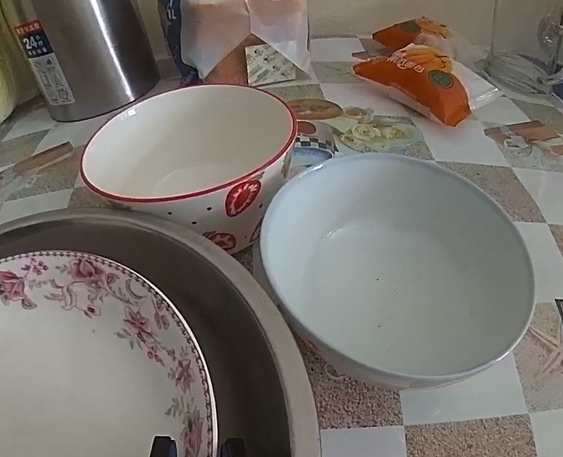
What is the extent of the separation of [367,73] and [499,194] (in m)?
0.156

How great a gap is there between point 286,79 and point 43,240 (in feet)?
0.931

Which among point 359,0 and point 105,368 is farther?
point 359,0

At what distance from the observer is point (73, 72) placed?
0.347 meters

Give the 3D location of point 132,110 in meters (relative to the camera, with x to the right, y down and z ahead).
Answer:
(-0.087, -0.077, 0.243)

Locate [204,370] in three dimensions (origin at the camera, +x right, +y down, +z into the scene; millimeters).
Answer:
(-23, 44, 122)

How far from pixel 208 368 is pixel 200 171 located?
181mm

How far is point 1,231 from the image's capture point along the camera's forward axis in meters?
0.178

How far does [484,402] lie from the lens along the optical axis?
16.8 centimetres

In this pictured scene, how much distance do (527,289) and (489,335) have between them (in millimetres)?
26

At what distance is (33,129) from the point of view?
1.282 feet

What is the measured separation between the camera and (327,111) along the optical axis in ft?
1.121

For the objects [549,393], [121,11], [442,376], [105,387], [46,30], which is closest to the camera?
[442,376]

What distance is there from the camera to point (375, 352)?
0.177m

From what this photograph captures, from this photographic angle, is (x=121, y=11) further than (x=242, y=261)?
Yes

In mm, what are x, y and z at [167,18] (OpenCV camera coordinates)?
(-91, -201, 347)

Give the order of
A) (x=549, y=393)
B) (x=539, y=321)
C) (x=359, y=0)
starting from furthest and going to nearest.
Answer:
(x=359, y=0) → (x=539, y=321) → (x=549, y=393)

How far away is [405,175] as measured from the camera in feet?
0.657

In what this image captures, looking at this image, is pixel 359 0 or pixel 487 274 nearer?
pixel 487 274

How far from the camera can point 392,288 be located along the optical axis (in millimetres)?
192

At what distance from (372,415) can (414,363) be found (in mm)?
29

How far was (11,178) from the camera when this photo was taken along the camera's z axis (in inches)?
12.56

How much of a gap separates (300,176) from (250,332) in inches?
3.23
